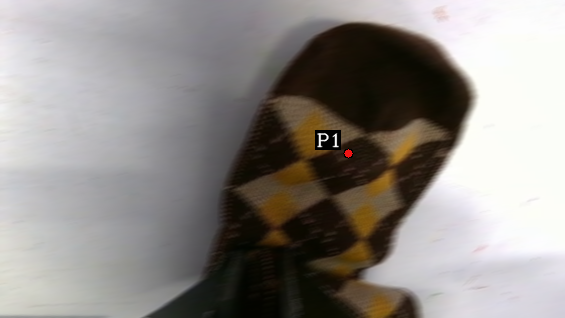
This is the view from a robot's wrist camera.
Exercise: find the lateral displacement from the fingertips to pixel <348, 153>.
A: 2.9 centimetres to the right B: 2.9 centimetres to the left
A
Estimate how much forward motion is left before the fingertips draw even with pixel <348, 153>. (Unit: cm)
1.9 centimetres
